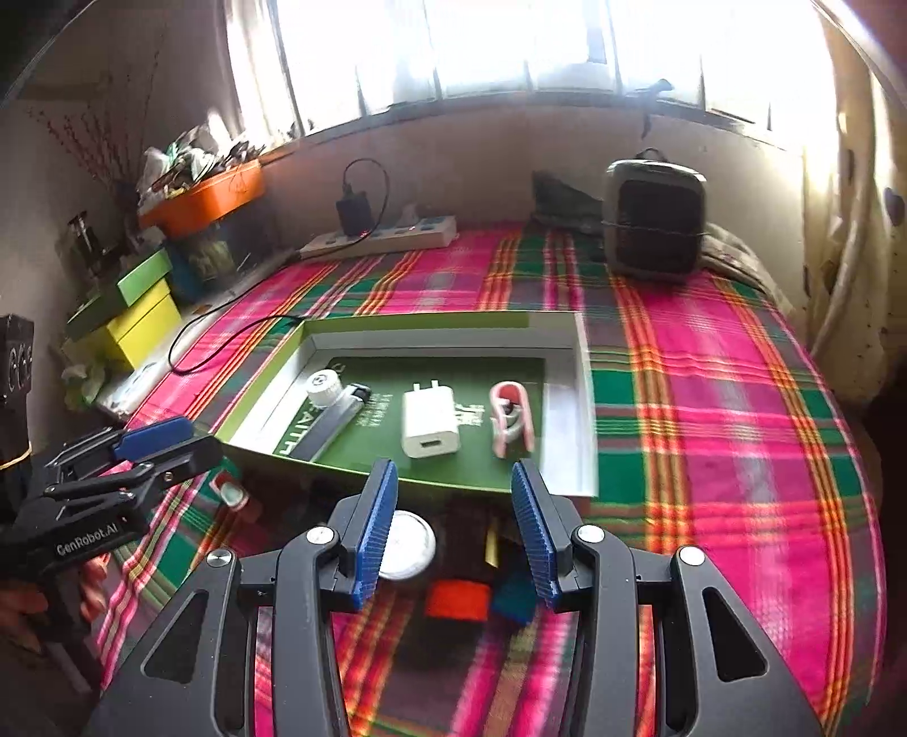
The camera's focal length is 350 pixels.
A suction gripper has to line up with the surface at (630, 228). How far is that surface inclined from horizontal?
84°.
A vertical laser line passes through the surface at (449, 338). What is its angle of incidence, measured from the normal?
80°.
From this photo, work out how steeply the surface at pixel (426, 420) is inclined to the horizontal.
0°.
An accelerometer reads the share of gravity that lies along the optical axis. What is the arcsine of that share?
40°.
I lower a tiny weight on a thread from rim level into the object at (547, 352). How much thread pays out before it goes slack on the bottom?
1.3 inches.
